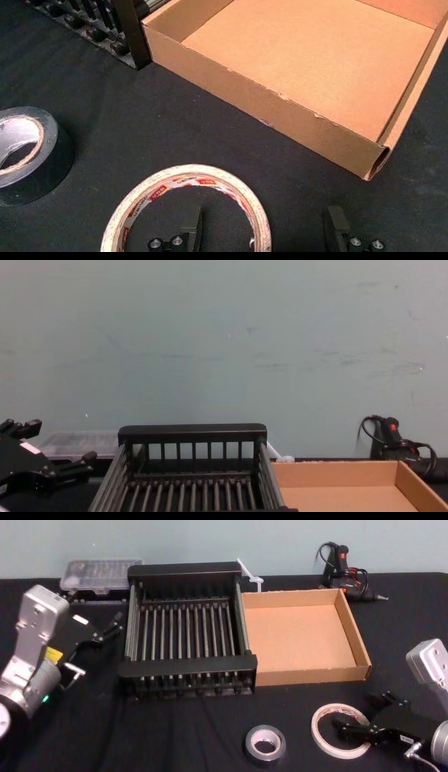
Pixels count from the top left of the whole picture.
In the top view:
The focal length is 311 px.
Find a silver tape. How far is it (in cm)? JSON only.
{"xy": [56, 159], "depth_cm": 19.0}
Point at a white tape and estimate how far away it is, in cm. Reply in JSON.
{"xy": [183, 179], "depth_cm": 19.8}
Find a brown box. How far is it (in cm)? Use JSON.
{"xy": [235, 81], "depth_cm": 21.4}
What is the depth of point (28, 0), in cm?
30.6
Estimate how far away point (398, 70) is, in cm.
26.4
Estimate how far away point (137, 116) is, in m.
0.232
